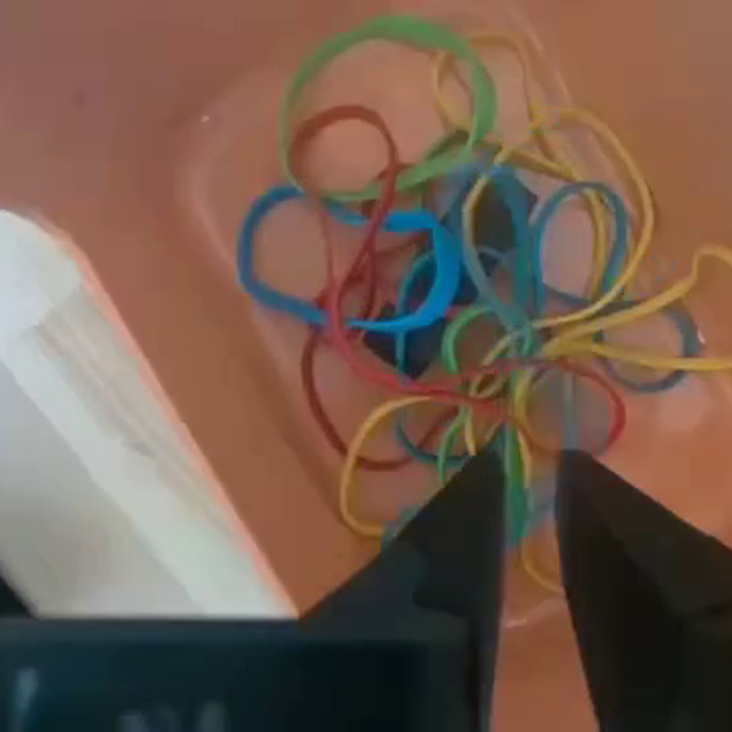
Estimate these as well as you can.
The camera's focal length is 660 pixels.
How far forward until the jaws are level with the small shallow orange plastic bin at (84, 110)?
6.7 centimetres
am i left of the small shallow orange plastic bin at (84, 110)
no
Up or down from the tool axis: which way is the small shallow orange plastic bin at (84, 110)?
up
